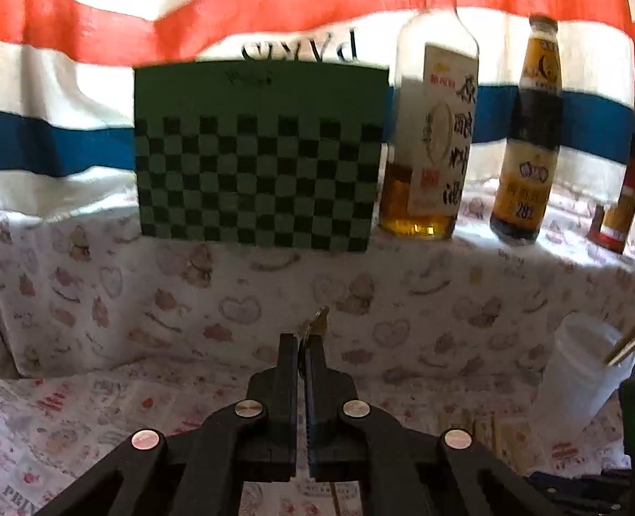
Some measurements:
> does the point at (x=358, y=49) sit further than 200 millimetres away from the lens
Yes
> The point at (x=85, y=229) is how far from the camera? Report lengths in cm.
Looks like 25.3 centimetres.
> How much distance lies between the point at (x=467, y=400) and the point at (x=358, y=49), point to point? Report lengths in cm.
I get 36.0 centimetres.
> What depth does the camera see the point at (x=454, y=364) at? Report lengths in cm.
I'd say 31.0 centimetres.
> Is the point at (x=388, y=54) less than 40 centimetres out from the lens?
Yes
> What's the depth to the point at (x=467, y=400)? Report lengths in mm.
Roughly 291 millimetres.
